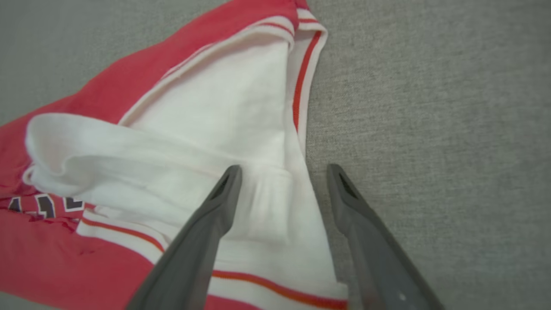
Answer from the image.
Q: From the camera, how far is the surface at column 53, row 269? [centimetres]
A: 14.9cm.
Q: Tell me the distance from the viewpoint to the surface at column 119, row 275. [centimetres]
A: 13.1cm.
Q: Which one is more in the foreground, the surface at column 353, row 102 or the surface at column 55, row 236?
A: The surface at column 353, row 102.
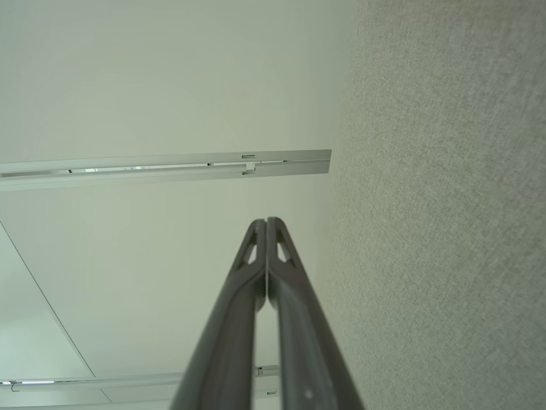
Q: From the camera, how far is the surface at column 232, row 122? [centimetres]
A: 73.4cm.
Q: Tell me the distance from the viewpoint to the surface at column 417, row 172. [centimetres]
A: 20.9cm.
Q: Which one is more in the foreground, the surface at column 480, row 201 or the surface at column 36, row 48?
A: The surface at column 480, row 201.
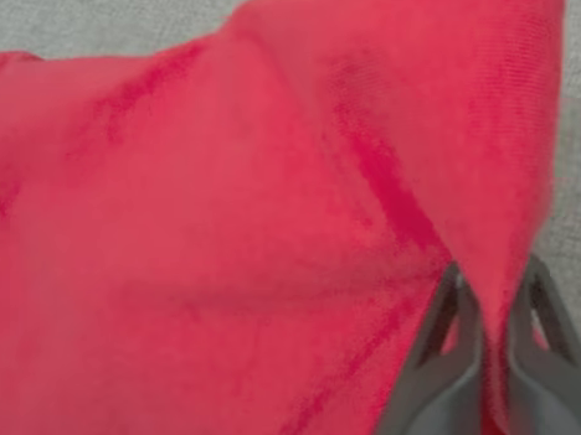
Q: From the camera, how far is the surface at column 96, row 32? [centimetres]
A: 25.7cm.
Q: Tell me the distance from the viewpoint to the surface at column 16, row 5. [centimetres]
A: 29.4cm.
